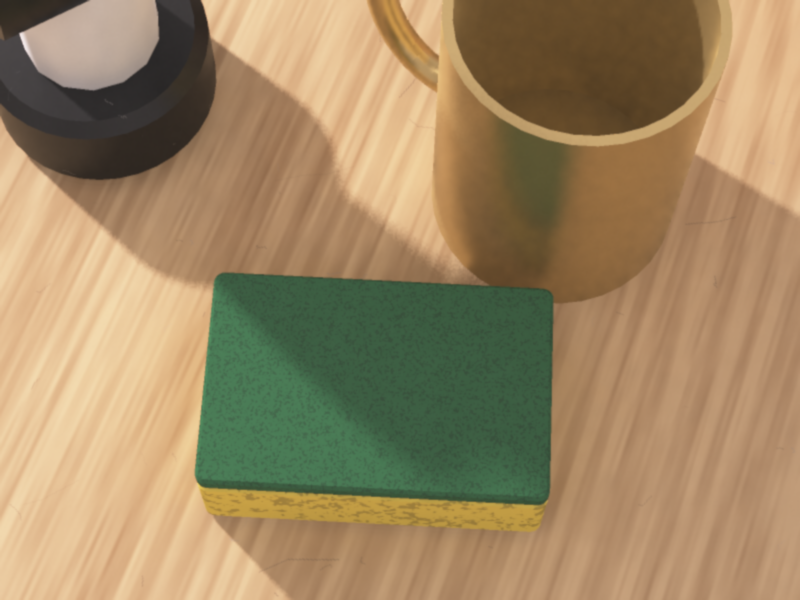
Euclidean distance the sponge at (x=377, y=402) to pixel (x=346, y=513) ... 3.6 cm.
3D dist pixel (x=387, y=369) to pixel (x=245, y=51) ... 13.9 cm.
depth reading for pixel (x=488, y=234) ... 51.2 cm.
pixel (x=392, y=455) depth ... 48.5 cm.
